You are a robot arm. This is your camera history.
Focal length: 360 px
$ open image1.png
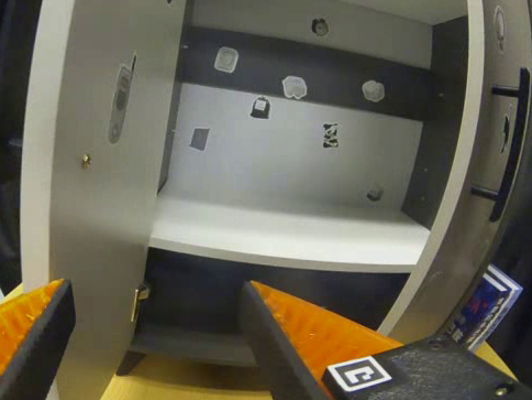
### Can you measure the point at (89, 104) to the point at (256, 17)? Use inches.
Roughly 21.1 inches

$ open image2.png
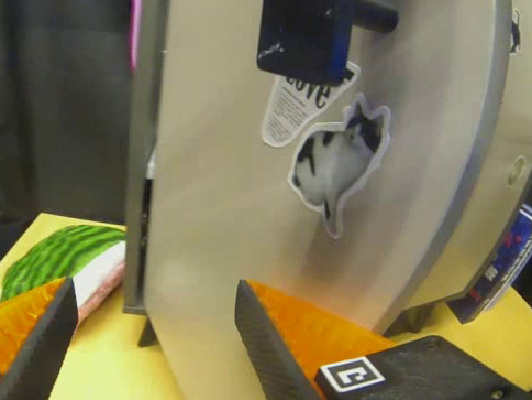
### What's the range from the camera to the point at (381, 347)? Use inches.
Roughly 3.9 inches

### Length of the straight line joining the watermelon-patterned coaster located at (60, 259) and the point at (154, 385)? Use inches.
Roughly 9.5 inches

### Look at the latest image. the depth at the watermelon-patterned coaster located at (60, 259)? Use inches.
Roughly 16.2 inches

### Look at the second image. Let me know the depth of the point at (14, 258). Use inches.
Roughly 21.3 inches

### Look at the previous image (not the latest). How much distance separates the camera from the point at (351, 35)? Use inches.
Roughly 22.7 inches

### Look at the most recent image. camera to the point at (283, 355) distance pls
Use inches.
Roughly 3.8 inches

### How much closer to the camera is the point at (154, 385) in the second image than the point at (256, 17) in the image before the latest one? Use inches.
6.1 inches

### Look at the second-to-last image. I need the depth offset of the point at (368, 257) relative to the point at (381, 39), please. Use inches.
Roughly -5.7 inches

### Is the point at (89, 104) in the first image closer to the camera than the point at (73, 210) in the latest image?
Yep

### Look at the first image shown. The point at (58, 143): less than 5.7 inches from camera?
Yep

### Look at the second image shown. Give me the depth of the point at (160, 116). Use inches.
Roughly 10.8 inches

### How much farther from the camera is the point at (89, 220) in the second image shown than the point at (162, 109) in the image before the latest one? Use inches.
16.5 inches

